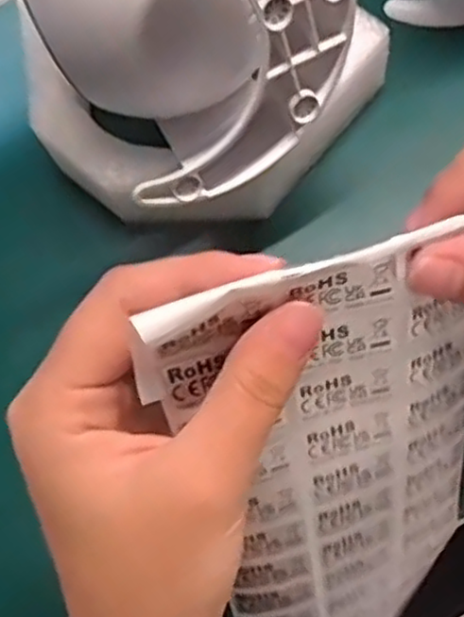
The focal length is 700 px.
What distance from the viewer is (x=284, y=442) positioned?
8.34 inches

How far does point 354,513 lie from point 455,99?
239 millimetres

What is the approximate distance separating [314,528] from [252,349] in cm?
9.1

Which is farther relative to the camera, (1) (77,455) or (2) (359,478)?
(2) (359,478)

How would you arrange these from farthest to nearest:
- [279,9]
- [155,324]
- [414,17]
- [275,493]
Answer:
[414,17] > [279,9] > [275,493] > [155,324]

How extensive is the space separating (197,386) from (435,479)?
0.112 meters

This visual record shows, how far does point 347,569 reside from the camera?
0.841ft

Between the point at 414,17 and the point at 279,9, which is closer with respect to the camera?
the point at 279,9

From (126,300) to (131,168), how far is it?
6.00 inches

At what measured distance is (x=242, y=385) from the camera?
17.7 cm

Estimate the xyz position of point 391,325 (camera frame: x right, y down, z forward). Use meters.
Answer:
(0.046, 0.005, 0.195)

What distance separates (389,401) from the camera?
0.214 meters

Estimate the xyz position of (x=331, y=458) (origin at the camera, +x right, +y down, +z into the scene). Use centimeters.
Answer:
(3.2, 4.9, 22.0)

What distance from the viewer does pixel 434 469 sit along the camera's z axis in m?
0.245

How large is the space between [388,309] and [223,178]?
0.488 ft

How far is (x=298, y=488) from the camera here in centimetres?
22.3

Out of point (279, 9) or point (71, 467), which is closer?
point (71, 467)

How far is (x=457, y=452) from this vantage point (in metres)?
0.252

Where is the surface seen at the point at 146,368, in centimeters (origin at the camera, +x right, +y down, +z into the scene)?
(-2.2, 1.7, 18.8)

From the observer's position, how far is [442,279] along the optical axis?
0.180 m

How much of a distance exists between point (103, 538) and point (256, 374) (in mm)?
60

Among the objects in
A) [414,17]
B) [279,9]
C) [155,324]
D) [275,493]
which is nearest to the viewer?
[155,324]

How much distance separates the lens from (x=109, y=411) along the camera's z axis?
0.616ft
